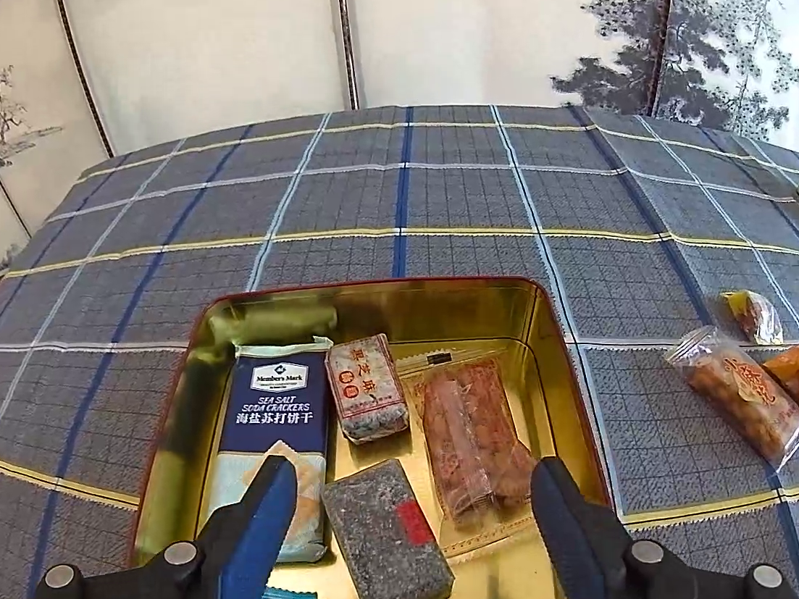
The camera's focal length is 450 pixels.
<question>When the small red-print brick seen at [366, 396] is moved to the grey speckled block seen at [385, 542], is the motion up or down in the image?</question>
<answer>down</answer>
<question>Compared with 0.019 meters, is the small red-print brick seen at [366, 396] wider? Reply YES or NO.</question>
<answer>YES</answer>
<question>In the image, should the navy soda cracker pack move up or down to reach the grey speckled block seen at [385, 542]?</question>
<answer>down</answer>
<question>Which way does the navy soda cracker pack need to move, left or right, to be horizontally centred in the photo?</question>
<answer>right</answer>
